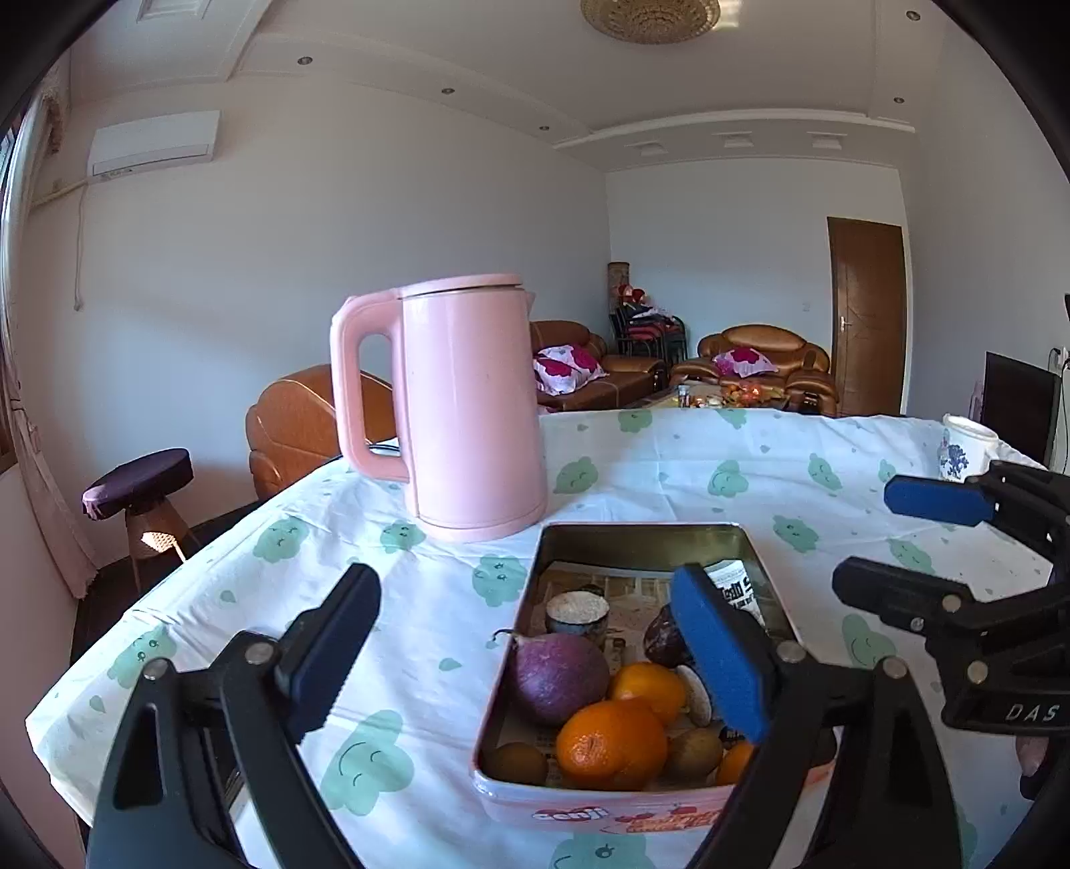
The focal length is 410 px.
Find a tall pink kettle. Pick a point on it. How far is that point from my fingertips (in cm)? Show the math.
Where the fingertips would meet: at (522, 563), depth: about 13.1 cm
Tall pink kettle: at (466, 408), depth: about 33.5 cm
Ahead = object depth - fingertip depth = 33.5 - 13.1 = 20.4 cm
Right of the fingertips: about -4.7 cm
Down from the fingertips: about -7.5 cm
Distance = sqrt(ahead^2 + right^2 + down^2) = sqrt(20.4^2 + (-4.7)^2 + (-7.5)^2) = 22.2 cm
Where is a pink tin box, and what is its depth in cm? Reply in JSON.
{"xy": [622, 553], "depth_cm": 29.2}
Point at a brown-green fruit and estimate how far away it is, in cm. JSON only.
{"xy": [514, 761], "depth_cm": 13.8}
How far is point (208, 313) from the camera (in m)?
1.60
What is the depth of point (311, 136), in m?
1.71
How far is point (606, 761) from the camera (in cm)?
12.4
